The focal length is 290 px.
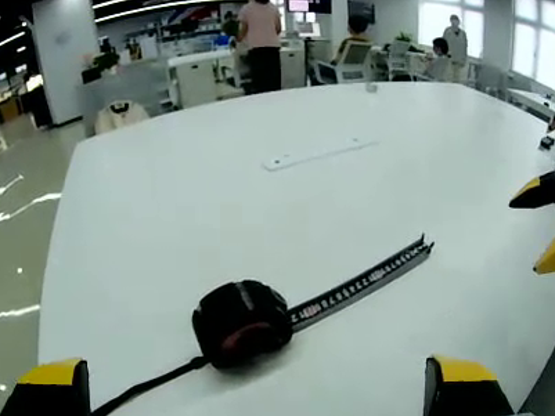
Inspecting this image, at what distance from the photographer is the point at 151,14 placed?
15.557 feet

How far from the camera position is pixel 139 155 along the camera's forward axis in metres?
0.69

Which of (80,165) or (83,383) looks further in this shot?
(80,165)

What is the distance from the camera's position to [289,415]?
0.717 ft

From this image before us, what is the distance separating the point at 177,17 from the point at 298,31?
116.87 inches

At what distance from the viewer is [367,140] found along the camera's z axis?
0.71 m

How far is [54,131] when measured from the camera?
374.1 cm

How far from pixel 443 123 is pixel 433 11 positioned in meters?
6.02

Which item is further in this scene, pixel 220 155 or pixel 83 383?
pixel 220 155

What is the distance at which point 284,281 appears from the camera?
35.3 cm

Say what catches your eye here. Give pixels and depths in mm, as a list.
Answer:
- white power strip (316, 154): 644 mm
- black tape measure (241, 324): 226 mm

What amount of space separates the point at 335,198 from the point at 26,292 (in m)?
1.92

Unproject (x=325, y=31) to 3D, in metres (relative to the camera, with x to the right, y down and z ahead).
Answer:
(0.844, -3.043, 4.328)

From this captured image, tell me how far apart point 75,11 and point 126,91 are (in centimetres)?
440.7

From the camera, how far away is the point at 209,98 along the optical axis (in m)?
3.31

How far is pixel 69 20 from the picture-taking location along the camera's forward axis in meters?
3.40

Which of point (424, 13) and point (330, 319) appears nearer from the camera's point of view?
point (330, 319)

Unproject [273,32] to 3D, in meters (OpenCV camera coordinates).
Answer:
(-0.033, -1.959, 2.848)
